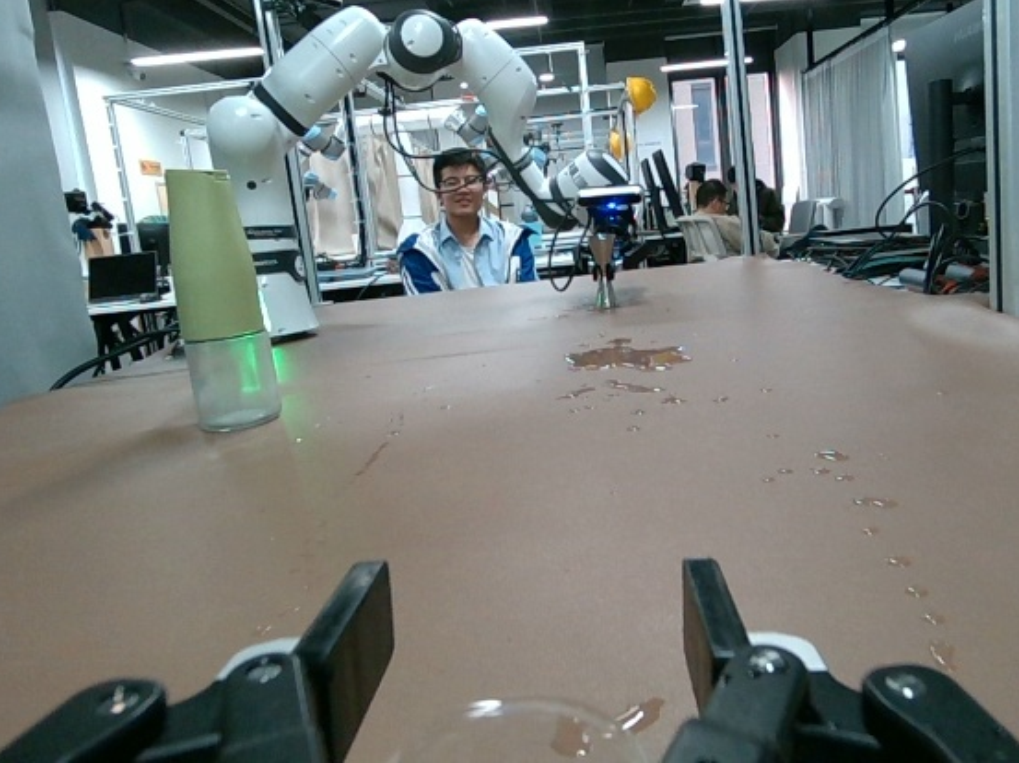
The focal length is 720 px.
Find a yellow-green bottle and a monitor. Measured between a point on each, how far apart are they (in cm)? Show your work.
Yellow-green bottle: pixel (222, 325), depth ≈ 62.1 cm
Monitor: pixel (946, 52), depth ≈ 125.9 cm
Offset across the image ≈ 107.5 cm
Depth offset = 125.9 - 62.1 = 63.8 cm
Distance = sqrt(offset across the image^2 + depth offset^2) = sqrt(107.5^2 + 63.8^2) = 125.0 cm
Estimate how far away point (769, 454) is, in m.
0.442
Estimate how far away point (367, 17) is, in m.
1.173
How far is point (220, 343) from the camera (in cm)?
62.3
